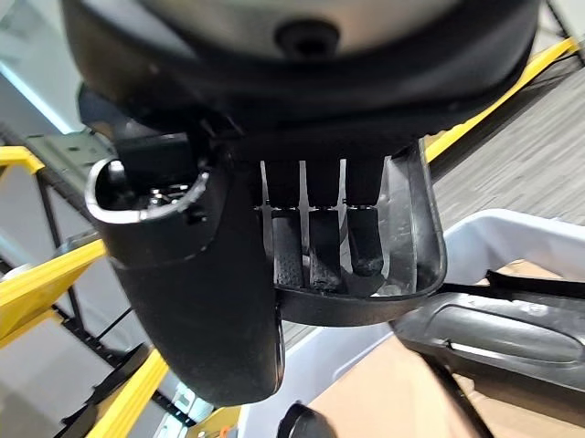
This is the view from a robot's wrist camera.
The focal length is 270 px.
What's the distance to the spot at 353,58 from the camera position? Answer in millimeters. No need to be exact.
48 mm
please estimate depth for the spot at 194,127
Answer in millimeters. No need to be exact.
58 mm
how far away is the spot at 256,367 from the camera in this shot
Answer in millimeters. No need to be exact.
85 mm
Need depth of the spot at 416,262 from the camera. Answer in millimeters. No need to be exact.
129 mm
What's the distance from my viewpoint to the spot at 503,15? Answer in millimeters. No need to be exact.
46 mm
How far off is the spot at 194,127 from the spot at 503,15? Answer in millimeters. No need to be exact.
60 mm
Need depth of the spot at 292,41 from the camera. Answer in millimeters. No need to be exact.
45 mm
